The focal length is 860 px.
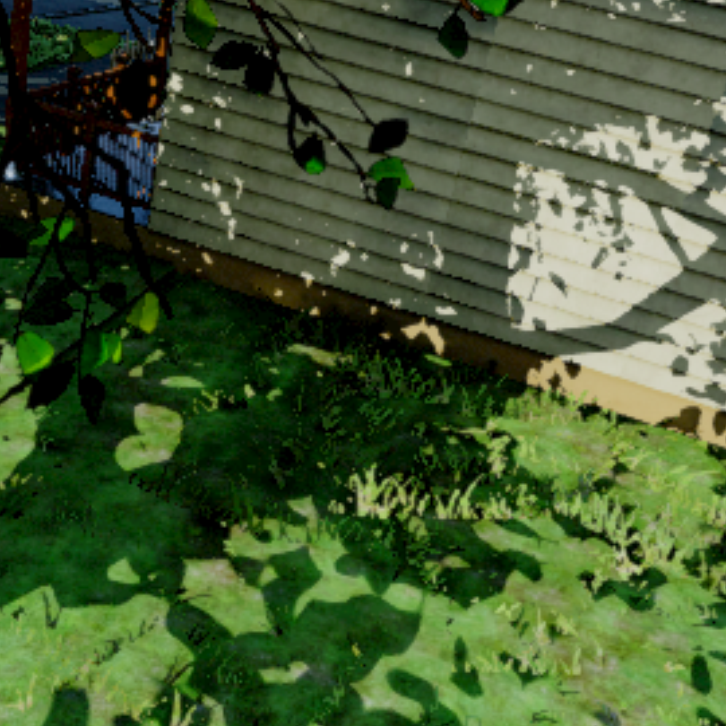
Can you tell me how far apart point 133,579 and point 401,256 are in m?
4.06

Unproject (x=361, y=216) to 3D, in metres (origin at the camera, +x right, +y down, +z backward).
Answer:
(-0.01, -1.47, -8.29)

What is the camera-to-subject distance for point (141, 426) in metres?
6.84

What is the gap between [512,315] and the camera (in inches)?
328

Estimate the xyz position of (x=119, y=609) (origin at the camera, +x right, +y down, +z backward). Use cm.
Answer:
(-142, 139, -537)

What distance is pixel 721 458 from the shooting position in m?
8.21

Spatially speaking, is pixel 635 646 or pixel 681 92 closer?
pixel 635 646

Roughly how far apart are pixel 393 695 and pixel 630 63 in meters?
5.19

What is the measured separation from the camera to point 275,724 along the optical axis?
16.3 ft

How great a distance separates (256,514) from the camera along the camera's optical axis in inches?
247

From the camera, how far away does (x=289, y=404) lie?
295 inches

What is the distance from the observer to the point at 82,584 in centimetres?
546

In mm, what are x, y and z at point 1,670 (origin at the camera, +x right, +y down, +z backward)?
(-1894, 1566, -4882)

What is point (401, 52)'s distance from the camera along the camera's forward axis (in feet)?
24.5

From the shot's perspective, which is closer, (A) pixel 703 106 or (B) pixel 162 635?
(B) pixel 162 635

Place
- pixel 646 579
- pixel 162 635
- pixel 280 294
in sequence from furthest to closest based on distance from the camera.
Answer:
1. pixel 280 294
2. pixel 646 579
3. pixel 162 635

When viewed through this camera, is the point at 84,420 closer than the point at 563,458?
Yes

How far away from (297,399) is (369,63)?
3098 millimetres

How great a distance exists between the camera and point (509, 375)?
341 inches

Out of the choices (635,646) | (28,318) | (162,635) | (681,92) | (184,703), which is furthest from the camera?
(681,92)

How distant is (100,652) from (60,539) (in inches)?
35.9

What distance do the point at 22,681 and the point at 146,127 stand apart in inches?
340

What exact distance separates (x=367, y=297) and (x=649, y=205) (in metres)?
2.86
